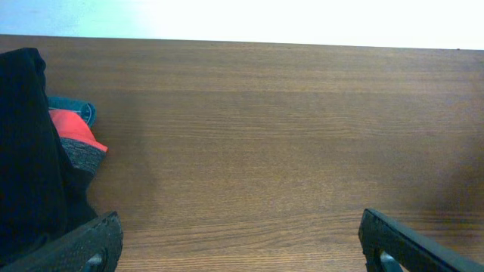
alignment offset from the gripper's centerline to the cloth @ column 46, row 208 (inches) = left: 7.3 / down: 3.5
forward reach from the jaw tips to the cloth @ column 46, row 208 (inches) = 4.1
